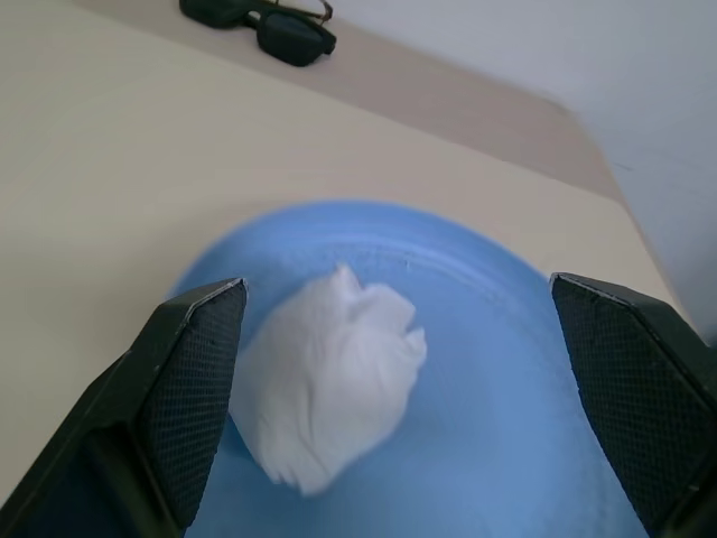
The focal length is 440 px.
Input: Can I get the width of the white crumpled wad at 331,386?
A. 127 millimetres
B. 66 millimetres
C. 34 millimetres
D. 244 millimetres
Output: B
